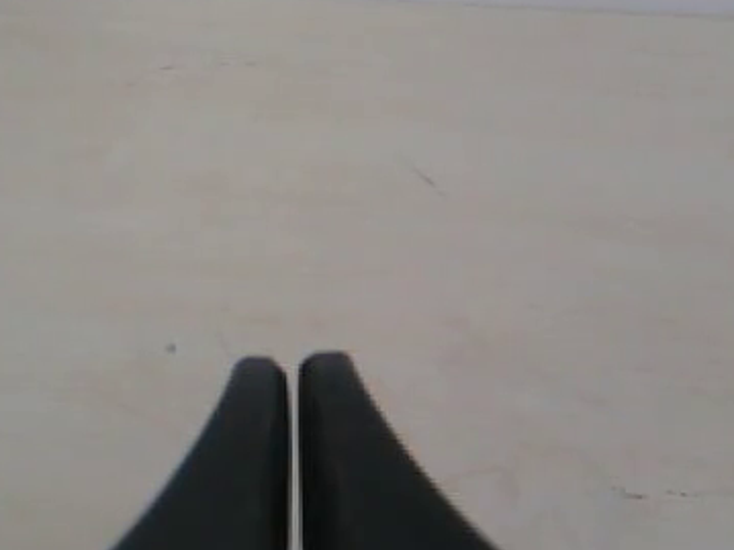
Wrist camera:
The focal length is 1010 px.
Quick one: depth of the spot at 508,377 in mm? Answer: 391 mm
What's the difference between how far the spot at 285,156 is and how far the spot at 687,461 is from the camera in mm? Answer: 148 mm
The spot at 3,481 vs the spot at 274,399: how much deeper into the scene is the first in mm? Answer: 241 mm
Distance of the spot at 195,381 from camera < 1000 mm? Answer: Yes
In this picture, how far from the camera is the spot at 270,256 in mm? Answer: 445 mm
